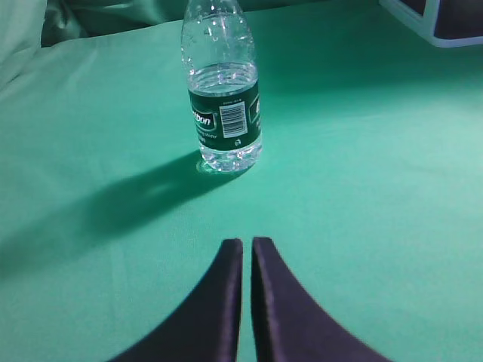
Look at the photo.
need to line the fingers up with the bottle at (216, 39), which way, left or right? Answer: Left.
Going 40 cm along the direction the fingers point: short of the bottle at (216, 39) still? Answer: No.
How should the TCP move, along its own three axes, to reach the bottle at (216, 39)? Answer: Left 2.2 cm, up 6.3 cm, forward 19.4 cm.
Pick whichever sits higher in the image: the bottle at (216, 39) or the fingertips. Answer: The bottle at (216, 39).
